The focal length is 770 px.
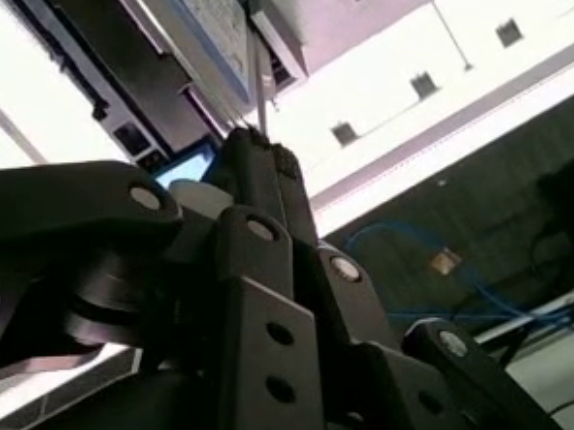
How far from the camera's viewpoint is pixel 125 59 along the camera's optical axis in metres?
0.164

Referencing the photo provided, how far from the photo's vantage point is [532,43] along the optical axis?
0.337m

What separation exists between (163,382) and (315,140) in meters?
0.270

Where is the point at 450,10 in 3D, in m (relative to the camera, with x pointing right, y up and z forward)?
(0.067, 0.084, 0.326)

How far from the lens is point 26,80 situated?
32.4 centimetres

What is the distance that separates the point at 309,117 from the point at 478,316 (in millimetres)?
1216

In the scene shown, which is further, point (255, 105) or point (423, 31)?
point (423, 31)

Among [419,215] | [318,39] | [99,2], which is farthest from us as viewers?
[419,215]

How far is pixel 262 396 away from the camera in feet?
0.266

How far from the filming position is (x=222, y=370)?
0.274 feet

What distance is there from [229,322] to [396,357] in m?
0.024

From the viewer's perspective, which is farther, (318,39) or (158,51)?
(318,39)

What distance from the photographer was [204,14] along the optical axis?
21.1cm

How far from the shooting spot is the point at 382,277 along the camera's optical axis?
1.432 meters

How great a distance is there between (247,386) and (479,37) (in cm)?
28.1

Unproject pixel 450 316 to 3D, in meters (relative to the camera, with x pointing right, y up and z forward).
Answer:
(0.307, -0.193, 1.492)

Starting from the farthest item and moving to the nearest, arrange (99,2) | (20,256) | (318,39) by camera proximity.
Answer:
1. (318,39)
2. (99,2)
3. (20,256)

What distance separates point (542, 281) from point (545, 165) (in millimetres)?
244

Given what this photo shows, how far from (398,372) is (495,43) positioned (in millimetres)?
265

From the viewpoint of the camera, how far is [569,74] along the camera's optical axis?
34.4cm

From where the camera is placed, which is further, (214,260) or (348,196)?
(348,196)

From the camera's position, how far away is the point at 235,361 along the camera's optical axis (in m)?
0.084

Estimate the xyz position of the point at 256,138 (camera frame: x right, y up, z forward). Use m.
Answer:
(-0.006, 0.016, 0.159)
